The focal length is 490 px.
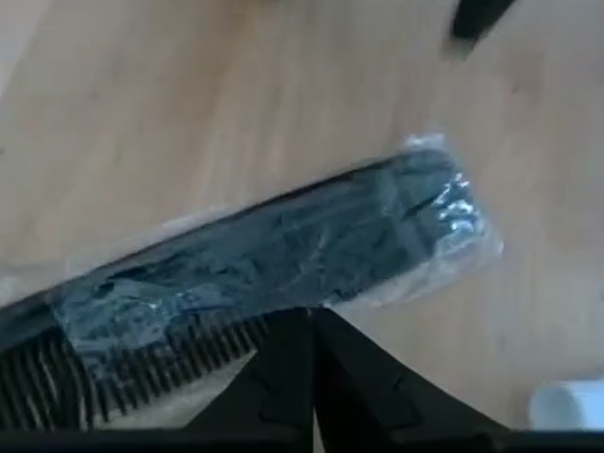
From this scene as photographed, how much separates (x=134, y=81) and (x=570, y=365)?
0.132 meters

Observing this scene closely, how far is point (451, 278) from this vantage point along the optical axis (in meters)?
0.126

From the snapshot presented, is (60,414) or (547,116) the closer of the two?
(60,414)

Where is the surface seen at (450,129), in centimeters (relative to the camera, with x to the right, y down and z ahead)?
(4.2, -2.7, 14.3)

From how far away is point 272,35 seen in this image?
136mm

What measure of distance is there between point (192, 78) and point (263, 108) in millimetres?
20

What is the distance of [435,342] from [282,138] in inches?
2.48

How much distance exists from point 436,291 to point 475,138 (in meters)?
0.049

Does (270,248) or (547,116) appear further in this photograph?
(547,116)

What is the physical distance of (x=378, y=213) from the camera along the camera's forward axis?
0.124 meters

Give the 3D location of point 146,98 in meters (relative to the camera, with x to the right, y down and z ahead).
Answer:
(-0.039, -0.032, 0.118)

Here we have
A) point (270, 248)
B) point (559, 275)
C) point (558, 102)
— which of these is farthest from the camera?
point (558, 102)

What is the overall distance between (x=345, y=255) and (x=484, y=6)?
0.194 feet

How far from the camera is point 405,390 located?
0.069 m

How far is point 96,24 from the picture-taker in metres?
0.121

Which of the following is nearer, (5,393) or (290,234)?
(5,393)

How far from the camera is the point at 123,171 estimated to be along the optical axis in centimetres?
11.0

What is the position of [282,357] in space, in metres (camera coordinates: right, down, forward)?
(-0.003, 0.022, 0.079)

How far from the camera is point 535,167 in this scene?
0.147 m

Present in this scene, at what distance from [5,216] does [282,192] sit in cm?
6.3

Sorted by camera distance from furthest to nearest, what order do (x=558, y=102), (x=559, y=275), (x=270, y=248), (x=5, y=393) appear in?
(x=558, y=102) > (x=559, y=275) > (x=270, y=248) > (x=5, y=393)

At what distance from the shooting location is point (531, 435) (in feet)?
0.123

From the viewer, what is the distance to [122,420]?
0.092 meters
